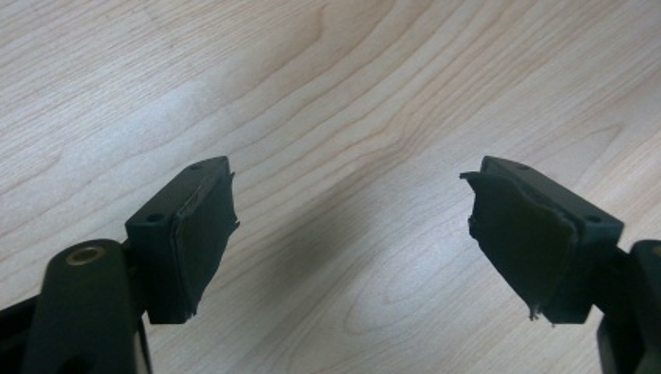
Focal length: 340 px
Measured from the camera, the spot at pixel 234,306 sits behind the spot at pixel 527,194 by 5.9 cm.
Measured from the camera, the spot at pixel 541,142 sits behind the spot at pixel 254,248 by 2.4 cm.
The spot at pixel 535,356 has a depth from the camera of 15.3 cm.
